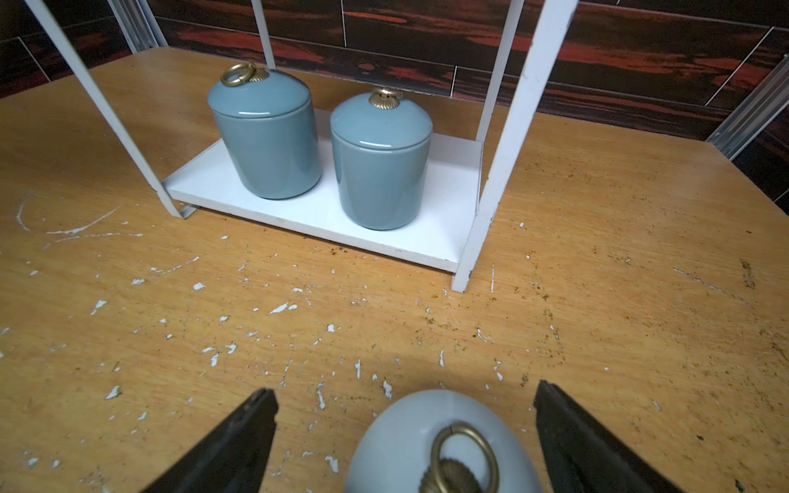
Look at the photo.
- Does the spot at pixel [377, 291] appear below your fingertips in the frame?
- no
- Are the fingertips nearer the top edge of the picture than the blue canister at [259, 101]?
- no
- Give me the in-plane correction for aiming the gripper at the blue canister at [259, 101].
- left by 10.6 cm; up by 8.5 cm
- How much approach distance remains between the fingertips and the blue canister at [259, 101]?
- 16.3 cm
